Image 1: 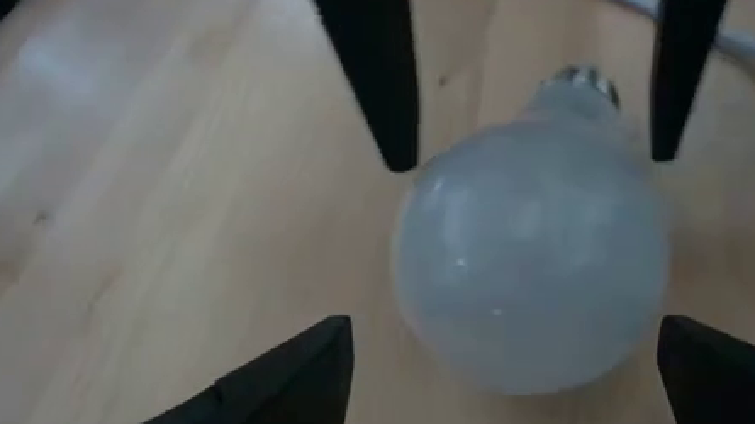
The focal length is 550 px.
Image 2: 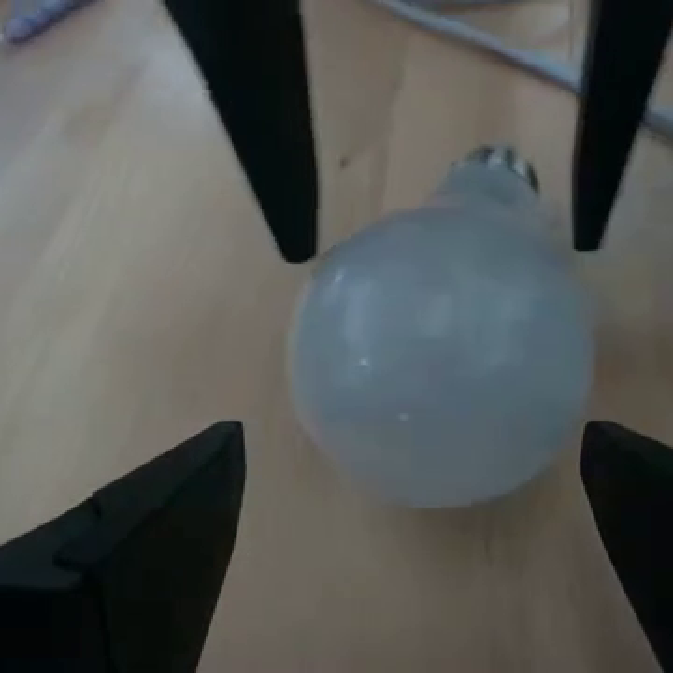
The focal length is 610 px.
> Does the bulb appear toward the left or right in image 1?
right
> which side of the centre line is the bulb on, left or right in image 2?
right
